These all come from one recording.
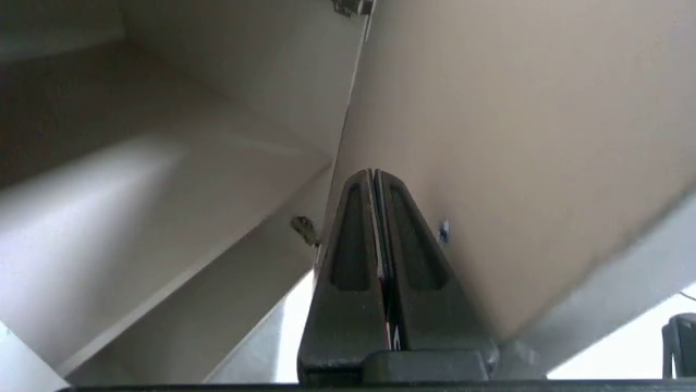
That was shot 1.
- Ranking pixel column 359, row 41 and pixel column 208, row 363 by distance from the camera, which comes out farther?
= pixel column 208, row 363
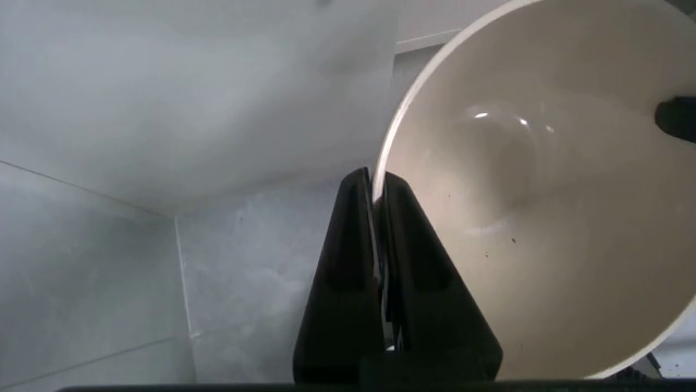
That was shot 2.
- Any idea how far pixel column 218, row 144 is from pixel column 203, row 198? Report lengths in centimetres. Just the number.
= 21.0
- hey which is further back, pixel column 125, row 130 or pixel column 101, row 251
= pixel column 101, row 251
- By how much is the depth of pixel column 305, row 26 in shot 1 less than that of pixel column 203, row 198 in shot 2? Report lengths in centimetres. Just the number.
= 16.9
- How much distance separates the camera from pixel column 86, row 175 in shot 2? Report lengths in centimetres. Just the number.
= 41.2
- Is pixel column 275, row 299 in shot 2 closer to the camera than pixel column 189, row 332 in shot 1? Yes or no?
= No
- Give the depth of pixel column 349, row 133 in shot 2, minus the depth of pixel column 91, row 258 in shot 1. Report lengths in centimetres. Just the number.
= 13.7
